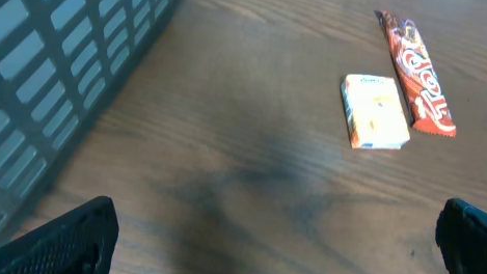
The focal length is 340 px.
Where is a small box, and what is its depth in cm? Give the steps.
Position in the image: (373, 108)
Edges: (369, 75), (381, 147)
Size in pixels = √((381 − 369)² + (147 − 75)²) = 73 px
True size ≈ 7.6 cm
Depth = focal length × true size ÷ size in pixels = 340 × 7.6 ÷ 73 = 35.4 cm
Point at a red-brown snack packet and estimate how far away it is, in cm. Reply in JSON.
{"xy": [426, 101], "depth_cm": 35.8}
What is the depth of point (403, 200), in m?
0.314
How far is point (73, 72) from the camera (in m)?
0.218
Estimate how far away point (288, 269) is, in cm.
26.6
